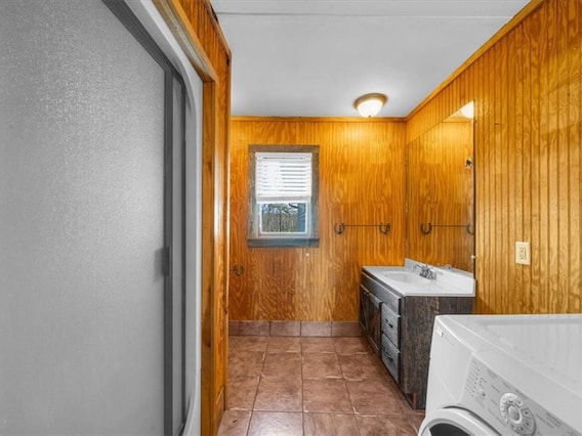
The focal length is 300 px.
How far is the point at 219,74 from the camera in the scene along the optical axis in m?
1.87

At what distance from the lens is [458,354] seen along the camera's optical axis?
0.89m

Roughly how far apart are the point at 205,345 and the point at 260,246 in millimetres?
1640

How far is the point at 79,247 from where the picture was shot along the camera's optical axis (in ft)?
2.87

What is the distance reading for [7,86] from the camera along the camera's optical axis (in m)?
0.65

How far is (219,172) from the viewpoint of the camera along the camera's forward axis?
1851 millimetres

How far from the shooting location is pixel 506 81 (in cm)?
180

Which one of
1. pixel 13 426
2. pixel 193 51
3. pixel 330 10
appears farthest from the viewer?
pixel 330 10

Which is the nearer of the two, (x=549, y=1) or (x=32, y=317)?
(x=32, y=317)

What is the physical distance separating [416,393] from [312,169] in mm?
2230

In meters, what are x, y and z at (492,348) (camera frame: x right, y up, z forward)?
(0.56, -0.36, 0.81)

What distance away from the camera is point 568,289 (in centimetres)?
140

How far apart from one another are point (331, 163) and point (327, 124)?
44 centimetres

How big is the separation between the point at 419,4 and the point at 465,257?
171cm

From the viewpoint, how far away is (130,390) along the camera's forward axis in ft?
3.75

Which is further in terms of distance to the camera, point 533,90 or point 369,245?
point 369,245

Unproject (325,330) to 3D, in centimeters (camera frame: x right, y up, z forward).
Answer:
(38, -122, 321)

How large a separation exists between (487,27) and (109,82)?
82.6 inches

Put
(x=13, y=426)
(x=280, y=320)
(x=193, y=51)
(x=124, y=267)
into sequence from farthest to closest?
(x=280, y=320), (x=193, y=51), (x=124, y=267), (x=13, y=426)

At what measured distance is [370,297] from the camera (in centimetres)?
279

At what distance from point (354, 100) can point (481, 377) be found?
2.59m

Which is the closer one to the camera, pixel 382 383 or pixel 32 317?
pixel 32 317

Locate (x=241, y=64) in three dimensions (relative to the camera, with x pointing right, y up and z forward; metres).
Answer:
(-0.38, 1.17, 2.27)
